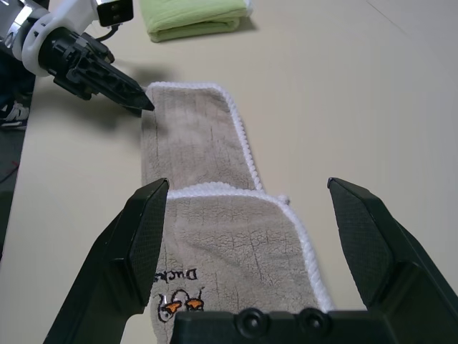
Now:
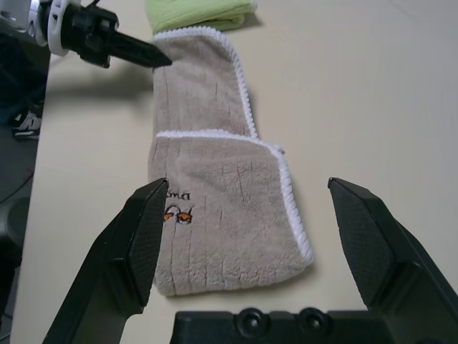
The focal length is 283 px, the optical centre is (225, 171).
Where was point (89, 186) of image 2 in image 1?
[73, 191]
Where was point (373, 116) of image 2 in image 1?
[365, 129]
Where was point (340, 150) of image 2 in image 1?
[331, 163]
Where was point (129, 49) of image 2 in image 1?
moved
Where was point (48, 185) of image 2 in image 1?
[29, 188]
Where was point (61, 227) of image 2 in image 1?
[42, 233]
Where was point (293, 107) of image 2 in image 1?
[286, 117]
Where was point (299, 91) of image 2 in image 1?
[292, 100]
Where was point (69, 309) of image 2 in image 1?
on the gripper
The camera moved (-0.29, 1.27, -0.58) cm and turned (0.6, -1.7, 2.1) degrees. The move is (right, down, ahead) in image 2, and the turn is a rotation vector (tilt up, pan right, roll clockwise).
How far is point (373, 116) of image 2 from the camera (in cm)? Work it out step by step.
Match in image 1: (365, 129)
Lens distortion: small
Corrected for the turn = (365, 129) rotated by (-0.6, 1.7, -2.1) degrees = (374, 126)
Disparity in y = 126 − 116 = 10 px
Pixels from centre = 126 − 171 = -45 px
Depth = (focal length × move down − pixels from centre × move ahead) ÷ disparity = (283 × 1.27 − (-45) × (-0.58)) ÷ 10 = (359.41 − 26.1) ÷ 10 = 333.31 ÷ 10 = 33.3 cm
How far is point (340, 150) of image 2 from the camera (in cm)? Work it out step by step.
Match in image 1: (331, 163)
Lens distortion: small
Corrected for the turn = (331, 163) rotated by (-0.6, 1.7, -2.1) degrees = (340, 162)
Disparity in y = 162 − 150 = 12 px
Pixels from centre = 162 − 171 = -9 px
Depth = (focal length × move down − pixels from centre × move ahead) ÷ disparity = (283 × 1.27 − (-9) × (-0.58)) ÷ 12 = (359.41 − 5.22) ÷ 12 = 354.19 ÷ 12 = 29.5 cm
